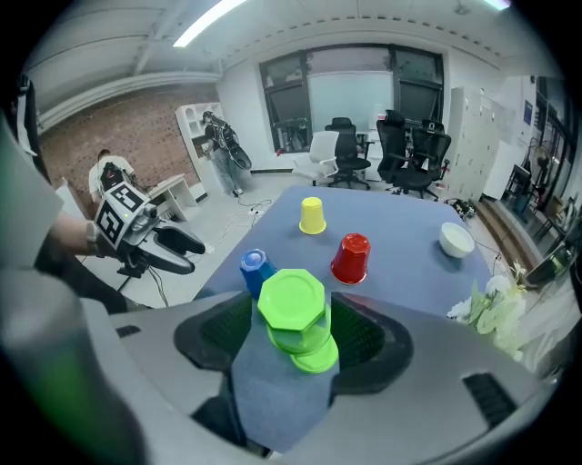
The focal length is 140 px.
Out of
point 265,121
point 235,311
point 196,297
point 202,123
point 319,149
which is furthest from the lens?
point 265,121

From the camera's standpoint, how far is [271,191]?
8.152ft

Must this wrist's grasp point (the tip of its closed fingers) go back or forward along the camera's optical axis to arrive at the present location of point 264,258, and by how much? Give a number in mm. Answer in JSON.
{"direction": "forward", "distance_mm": 115}

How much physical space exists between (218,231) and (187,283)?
0.809 meters

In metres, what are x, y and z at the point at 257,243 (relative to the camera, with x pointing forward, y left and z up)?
(0.360, 0.086, -0.043)

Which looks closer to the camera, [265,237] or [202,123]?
[265,237]

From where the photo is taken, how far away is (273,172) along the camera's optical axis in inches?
131.20

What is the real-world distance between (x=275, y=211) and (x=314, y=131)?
3056 mm

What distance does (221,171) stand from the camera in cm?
243.7

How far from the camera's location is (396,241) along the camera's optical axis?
0.962 ft

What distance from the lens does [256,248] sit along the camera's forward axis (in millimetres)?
348

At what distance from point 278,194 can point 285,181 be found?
61.2cm

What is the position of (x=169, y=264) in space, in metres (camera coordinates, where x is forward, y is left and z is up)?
(0.173, 0.191, -0.059)

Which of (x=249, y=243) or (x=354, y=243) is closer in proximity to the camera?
(x=354, y=243)

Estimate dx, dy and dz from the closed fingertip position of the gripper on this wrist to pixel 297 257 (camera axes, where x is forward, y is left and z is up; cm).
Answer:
(20.1, -2.5, -1.4)

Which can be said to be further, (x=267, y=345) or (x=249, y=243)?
(x=249, y=243)

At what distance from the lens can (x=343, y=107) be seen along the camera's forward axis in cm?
208.7

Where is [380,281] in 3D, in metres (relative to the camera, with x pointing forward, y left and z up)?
(0.230, -0.177, -0.104)

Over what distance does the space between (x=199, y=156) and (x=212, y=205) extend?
1.135 metres

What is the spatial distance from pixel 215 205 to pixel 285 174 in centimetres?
169.6

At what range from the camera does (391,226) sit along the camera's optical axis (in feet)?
1.088

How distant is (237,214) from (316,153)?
1.485 m

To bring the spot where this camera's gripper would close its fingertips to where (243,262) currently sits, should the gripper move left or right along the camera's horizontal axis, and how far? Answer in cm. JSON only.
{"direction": "left", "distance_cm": 7.1}

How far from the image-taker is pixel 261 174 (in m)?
3.378

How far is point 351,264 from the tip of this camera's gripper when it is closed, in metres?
0.157

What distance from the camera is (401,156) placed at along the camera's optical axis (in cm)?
100.6

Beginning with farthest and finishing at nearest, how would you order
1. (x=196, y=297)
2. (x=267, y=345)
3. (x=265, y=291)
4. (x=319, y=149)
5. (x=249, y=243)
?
1. (x=319, y=149)
2. (x=249, y=243)
3. (x=196, y=297)
4. (x=267, y=345)
5. (x=265, y=291)
